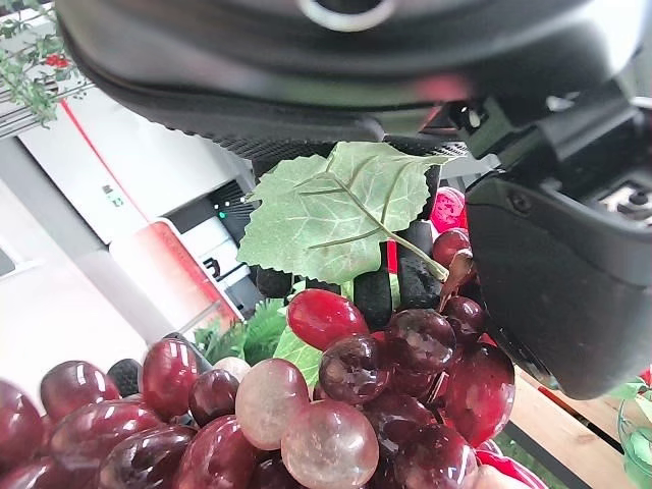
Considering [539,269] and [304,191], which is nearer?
[539,269]

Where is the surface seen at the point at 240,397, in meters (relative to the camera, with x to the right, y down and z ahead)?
(-0.028, 0.039, 0.086)

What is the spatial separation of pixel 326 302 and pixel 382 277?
1.00 inches

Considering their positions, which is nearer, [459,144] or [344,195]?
[459,144]

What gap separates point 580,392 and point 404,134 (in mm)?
76

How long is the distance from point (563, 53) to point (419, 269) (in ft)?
0.251

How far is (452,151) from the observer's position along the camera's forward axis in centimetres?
7.0

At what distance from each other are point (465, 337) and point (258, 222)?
0.252 feet

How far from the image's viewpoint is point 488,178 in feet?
0.211

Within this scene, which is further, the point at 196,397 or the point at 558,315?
the point at 196,397

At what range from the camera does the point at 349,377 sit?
0.080 meters

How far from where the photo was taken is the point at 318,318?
98 mm

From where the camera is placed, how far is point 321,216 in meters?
0.110

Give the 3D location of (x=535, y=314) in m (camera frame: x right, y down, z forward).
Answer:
(0.044, 0.014, 0.072)

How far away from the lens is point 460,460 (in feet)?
0.253

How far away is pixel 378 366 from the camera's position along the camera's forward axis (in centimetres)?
8.4

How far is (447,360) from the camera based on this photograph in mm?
86
